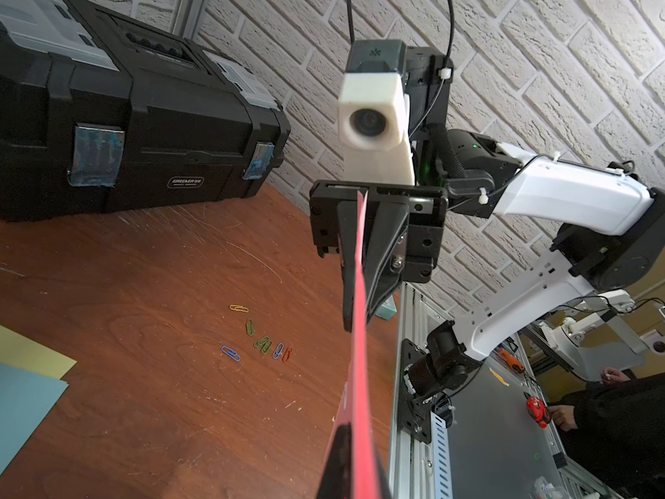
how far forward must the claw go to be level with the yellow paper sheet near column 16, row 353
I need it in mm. The yellow paper sheet near column 16, row 353 is 146 millimeters ahead.
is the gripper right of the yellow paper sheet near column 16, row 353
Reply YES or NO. YES.
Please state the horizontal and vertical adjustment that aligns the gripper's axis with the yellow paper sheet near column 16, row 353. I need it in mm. You'd move 308 millimeters to the left and 103 millimeters down.
